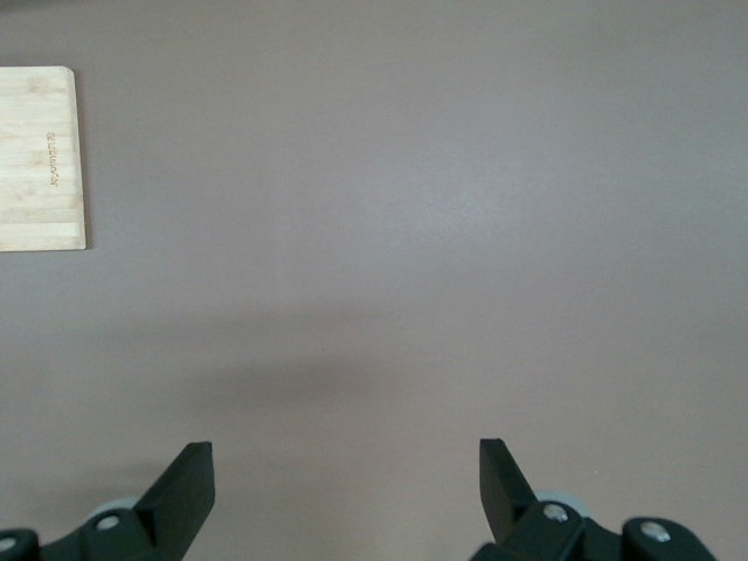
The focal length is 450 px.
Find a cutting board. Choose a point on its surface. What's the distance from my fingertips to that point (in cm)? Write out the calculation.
Where the fingertips would meet: at (347, 447), depth ~ 16.4 cm
Cutting board: at (40, 145), depth ~ 59.4 cm
Ahead = object depth - fingertip depth = 59.4 - 16.4 = 43.0 cm
Right of the fingertips ~ -43.6 cm
Down from the fingertips ~ -24.1 cm
Straight-line distance = sqrt(ahead**2 + right**2 + down**2) = sqrt(43.0**2 + (-43.6)**2 + (-24.1)**2) = 65.8 cm
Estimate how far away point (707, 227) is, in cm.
61.0
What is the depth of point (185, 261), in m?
0.62
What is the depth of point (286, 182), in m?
0.61
